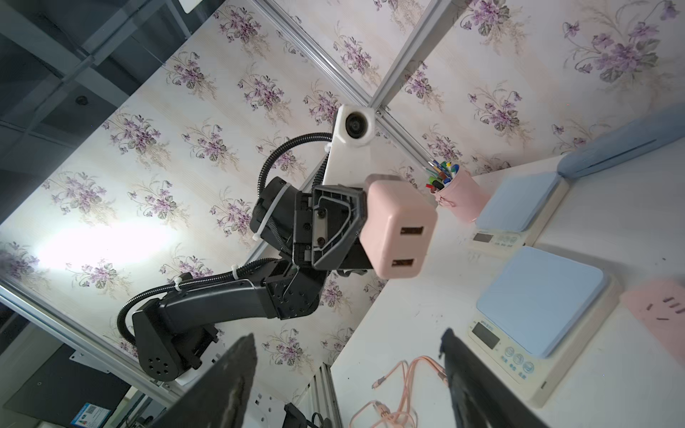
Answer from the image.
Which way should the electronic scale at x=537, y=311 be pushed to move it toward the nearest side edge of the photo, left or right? Right
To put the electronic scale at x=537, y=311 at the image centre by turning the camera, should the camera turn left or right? Right
